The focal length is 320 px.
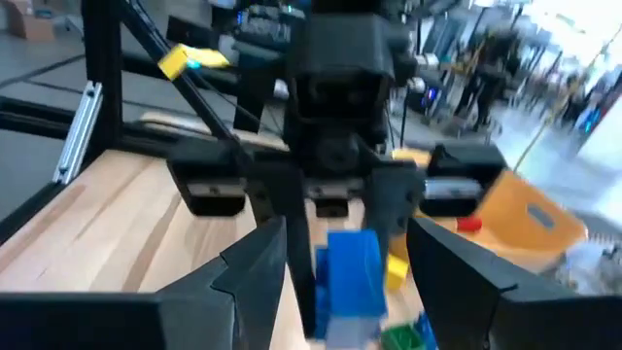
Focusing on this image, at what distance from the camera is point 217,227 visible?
430mm

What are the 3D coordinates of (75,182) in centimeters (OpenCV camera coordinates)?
(-33.3, 1.0, 43.2)

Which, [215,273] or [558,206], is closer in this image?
[215,273]

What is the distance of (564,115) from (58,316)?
6106mm

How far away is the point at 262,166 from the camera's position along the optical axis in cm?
16.5

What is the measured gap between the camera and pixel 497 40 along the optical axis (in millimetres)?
4086

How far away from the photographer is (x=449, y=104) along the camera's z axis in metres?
4.61

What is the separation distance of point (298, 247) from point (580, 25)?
18.867ft

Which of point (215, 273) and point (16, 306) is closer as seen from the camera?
point (16, 306)

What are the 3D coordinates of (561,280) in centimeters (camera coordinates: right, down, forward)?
(39.9, 17.3, 51.2)

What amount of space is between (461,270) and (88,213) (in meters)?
0.45

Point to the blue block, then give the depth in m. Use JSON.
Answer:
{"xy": [350, 277], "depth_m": 0.125}

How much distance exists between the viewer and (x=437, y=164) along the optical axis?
177 millimetres

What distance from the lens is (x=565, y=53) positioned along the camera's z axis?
4.36 m

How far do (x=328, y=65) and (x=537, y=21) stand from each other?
213.22 inches

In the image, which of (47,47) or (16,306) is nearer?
(16,306)

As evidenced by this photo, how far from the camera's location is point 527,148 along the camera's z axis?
183.72 inches

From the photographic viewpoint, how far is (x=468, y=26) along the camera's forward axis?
13.939 feet
